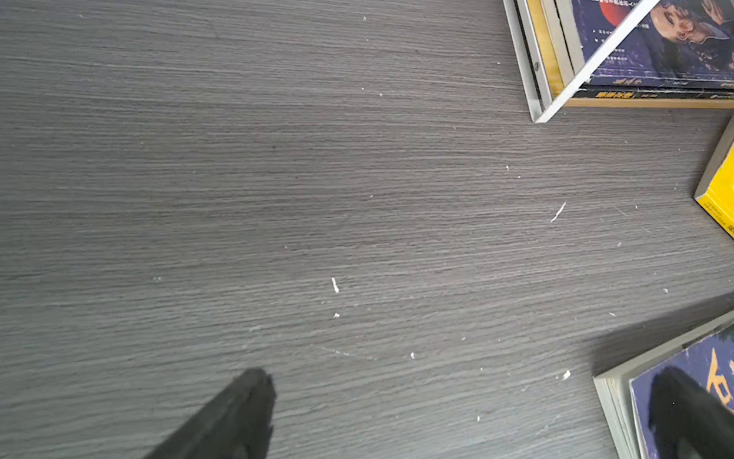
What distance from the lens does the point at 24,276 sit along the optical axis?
274 millimetres

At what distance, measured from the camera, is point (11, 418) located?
25.8 cm

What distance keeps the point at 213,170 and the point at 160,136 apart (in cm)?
4.1

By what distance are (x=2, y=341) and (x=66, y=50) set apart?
172mm

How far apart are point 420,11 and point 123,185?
262mm

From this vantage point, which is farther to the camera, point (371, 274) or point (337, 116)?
point (337, 116)

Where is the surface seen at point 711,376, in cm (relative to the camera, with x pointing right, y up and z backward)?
(26.0, -10.7, -26.5)

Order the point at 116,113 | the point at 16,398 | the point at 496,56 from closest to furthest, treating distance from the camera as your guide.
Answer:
the point at 16,398 → the point at 116,113 → the point at 496,56

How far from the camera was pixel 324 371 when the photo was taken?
27.0 cm

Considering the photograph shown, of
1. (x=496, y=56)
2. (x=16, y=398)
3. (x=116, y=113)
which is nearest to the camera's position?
(x=16, y=398)

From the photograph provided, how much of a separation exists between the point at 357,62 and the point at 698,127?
36.3cm

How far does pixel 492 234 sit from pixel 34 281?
27.7 centimetres

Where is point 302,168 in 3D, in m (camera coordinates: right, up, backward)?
(-0.043, 0.043, -0.301)

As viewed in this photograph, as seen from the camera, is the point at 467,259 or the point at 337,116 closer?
the point at 467,259

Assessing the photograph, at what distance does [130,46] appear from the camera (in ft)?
1.029

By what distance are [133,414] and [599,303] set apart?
30.6 cm

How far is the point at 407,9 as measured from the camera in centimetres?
34.6

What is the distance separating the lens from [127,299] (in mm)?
274

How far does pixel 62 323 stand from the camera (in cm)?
26.9

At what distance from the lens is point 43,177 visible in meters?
0.287

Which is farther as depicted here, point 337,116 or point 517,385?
point 337,116

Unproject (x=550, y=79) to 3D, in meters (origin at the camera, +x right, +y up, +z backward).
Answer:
(0.156, 0.119, -0.299)

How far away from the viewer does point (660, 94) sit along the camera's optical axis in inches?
11.68
